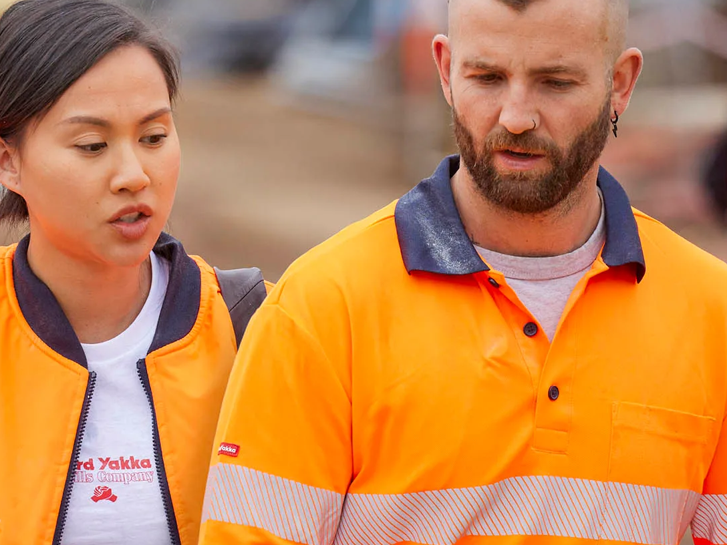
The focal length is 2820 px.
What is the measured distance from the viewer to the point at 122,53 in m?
4.32

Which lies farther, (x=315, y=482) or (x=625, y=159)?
(x=625, y=159)

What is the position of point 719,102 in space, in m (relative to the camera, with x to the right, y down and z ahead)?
(3.26, -1.56, 25.92)

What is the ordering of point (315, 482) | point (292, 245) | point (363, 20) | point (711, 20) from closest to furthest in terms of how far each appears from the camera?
point (315, 482) < point (292, 245) < point (711, 20) < point (363, 20)

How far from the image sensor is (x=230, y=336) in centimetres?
468

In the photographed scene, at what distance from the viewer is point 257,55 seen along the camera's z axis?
4007cm

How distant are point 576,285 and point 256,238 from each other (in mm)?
17667

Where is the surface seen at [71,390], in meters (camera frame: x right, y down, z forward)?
(-0.45, 0.18, 4.33)

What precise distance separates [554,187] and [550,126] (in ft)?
0.37

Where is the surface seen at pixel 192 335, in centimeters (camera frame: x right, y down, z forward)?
(-28, 10, 454)

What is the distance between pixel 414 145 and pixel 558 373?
25.1 meters

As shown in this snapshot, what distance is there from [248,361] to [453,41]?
58 cm

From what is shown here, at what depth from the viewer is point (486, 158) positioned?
168 inches

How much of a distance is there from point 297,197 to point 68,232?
70.1ft

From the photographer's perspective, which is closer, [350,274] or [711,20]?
[350,274]

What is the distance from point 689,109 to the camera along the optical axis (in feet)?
83.0

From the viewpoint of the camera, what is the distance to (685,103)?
2588cm

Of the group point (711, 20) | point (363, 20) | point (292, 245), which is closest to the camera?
point (292, 245)

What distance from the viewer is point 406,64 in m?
31.8

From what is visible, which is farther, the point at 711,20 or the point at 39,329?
the point at 711,20

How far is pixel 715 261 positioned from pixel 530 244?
1.19ft

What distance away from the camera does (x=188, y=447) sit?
14.5 feet

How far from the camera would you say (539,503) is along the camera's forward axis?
13.9 ft
